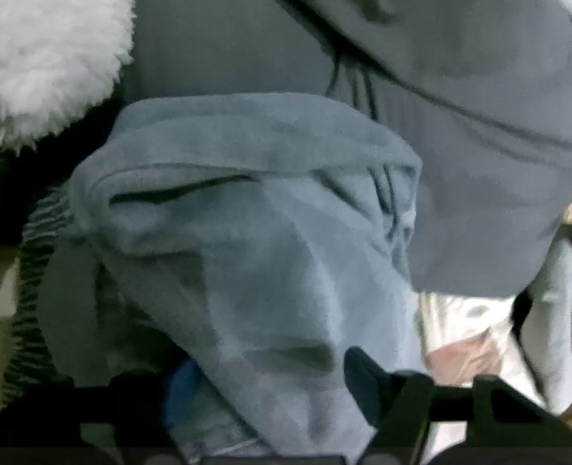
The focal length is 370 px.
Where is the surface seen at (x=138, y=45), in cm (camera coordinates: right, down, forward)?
(-7.7, -10.1, 16.9)

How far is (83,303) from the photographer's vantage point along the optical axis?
0.13m

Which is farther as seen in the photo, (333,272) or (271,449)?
(333,272)

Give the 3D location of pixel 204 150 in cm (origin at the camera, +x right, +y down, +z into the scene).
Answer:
(-3.1, -3.2, 14.1)

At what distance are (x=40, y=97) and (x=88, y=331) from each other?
9.2 cm

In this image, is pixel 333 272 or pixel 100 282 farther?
pixel 333 272

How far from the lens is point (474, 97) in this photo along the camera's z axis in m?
0.25

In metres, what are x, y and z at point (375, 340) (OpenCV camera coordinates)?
(0.045, 0.054, 0.179)

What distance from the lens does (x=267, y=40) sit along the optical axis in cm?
20.5

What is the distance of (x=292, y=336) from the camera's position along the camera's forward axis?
0.499 feet

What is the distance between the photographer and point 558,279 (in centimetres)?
35.5

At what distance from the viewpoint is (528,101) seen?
25.7 cm

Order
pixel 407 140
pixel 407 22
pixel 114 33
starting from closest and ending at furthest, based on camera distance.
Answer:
pixel 114 33
pixel 407 22
pixel 407 140

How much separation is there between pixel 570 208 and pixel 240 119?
423 millimetres

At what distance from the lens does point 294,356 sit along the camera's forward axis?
15.2cm

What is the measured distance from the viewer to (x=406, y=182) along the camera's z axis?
24.9cm

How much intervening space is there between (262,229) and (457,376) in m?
0.25

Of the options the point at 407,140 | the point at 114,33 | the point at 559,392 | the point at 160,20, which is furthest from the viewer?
the point at 559,392

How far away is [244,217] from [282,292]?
34 millimetres

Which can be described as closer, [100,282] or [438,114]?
[100,282]

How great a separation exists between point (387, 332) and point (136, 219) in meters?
0.14

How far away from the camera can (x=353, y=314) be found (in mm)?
176

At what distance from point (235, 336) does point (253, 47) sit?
162mm
